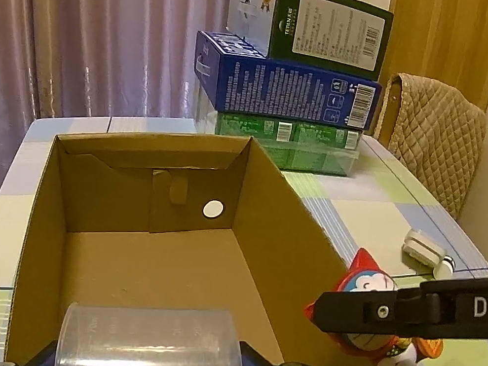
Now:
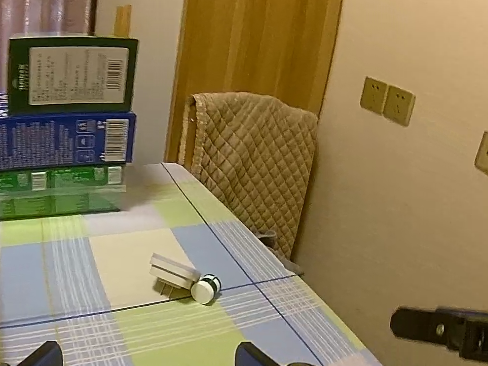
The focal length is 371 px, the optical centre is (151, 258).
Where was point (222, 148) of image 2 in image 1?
[415, 130]
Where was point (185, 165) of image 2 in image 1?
[381, 141]
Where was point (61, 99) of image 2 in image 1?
[321, 53]
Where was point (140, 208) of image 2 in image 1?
[363, 178]
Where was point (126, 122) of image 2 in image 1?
[373, 90]
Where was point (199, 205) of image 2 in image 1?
[407, 184]
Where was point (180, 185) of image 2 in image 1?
[384, 161]
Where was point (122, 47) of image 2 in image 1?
[380, 17]
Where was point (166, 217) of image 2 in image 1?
[387, 191]
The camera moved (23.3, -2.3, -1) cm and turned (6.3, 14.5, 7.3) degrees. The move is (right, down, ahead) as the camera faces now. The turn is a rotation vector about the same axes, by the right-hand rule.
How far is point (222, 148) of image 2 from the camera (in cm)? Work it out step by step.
Match in image 1: (415, 130)
Lens distortion: too large to triangulate
Depth ≈ 86.2 cm
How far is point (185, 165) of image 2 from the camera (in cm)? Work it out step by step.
Match in image 1: (381, 141)
Lens distortion: too large to triangulate
Depth ≈ 88.8 cm
